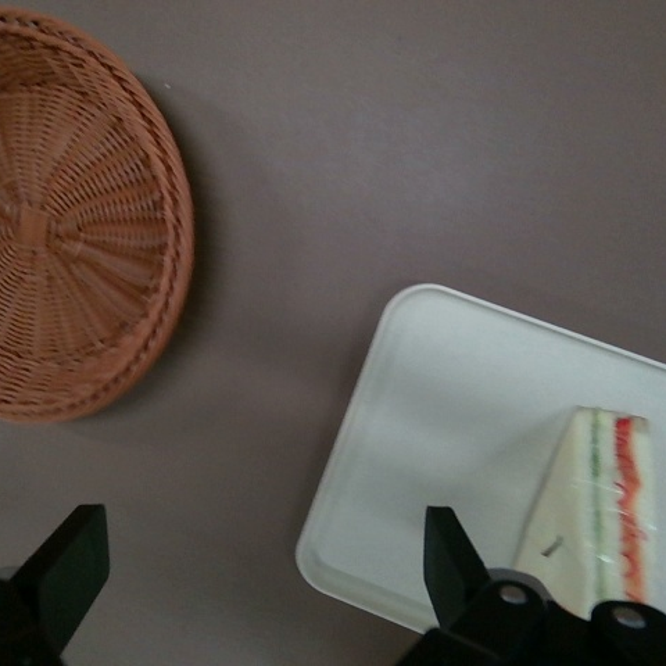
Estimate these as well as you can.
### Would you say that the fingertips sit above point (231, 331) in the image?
no

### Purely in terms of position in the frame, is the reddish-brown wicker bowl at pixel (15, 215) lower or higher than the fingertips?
higher

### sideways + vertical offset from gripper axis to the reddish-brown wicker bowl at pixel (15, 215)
left 22.3 cm and up 10.6 cm

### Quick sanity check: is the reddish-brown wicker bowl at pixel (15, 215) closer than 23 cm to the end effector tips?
no

